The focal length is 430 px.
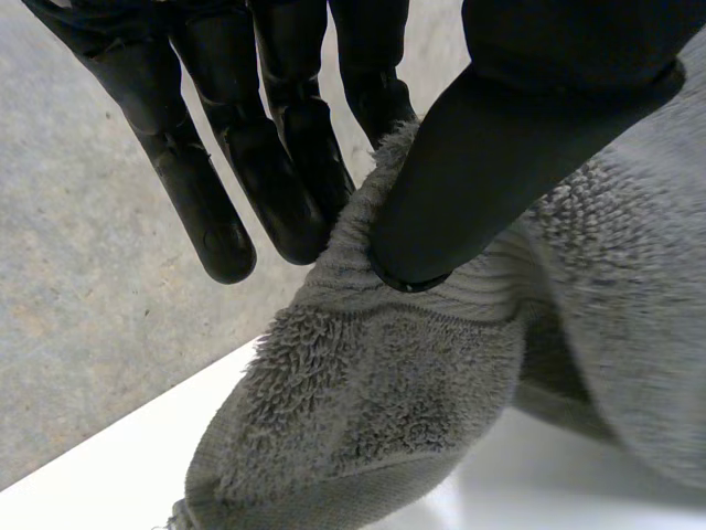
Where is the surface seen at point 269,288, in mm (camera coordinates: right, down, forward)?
(-114, 27, 586)

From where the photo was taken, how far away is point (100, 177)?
482mm

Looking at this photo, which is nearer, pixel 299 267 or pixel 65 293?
pixel 65 293

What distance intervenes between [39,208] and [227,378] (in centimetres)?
27.7

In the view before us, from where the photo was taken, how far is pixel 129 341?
516 millimetres

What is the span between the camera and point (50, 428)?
1.607 feet

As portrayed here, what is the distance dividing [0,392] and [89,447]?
0.11 meters

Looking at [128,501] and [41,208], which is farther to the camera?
[41,208]

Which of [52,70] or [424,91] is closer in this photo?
[52,70]

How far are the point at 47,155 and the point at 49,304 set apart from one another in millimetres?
162

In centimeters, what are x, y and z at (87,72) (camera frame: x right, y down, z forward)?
(-28.8, -21.2, 46.3)

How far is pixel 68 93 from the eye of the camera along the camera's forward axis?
0.46m

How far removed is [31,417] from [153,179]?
301 millimetres

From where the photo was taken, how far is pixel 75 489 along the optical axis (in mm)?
430

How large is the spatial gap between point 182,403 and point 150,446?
61 mm

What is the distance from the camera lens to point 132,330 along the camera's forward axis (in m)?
0.52

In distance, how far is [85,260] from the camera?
0.48m

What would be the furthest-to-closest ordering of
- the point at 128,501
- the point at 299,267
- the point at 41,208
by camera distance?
the point at 299,267, the point at 41,208, the point at 128,501

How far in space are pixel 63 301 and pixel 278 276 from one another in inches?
9.82

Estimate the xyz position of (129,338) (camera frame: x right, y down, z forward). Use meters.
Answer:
(-0.269, 0.084, 0.516)

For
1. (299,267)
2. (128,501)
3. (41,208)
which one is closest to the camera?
(128,501)

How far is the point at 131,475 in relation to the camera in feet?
1.39

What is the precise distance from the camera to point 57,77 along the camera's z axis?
1.485 feet
